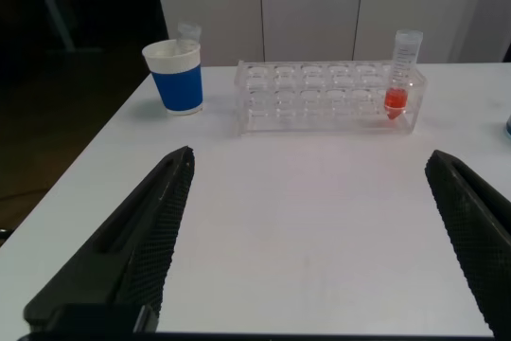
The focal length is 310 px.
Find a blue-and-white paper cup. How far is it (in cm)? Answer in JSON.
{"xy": [174, 67], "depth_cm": 40.9}
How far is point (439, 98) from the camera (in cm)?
48.7
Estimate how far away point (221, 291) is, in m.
0.244
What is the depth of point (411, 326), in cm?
21.9
